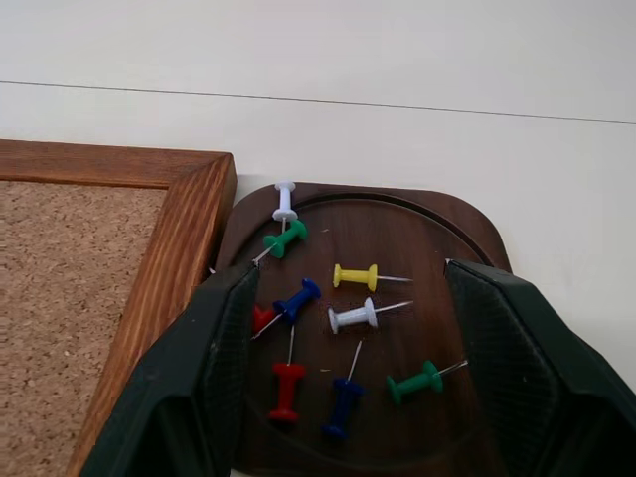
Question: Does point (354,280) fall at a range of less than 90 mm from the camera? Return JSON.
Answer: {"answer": false}

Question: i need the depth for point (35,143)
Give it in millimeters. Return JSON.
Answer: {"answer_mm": 147}

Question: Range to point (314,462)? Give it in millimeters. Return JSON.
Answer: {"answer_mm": 96}

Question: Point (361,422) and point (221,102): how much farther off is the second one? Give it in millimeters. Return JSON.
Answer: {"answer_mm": 89}

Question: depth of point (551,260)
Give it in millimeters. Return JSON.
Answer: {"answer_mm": 146}

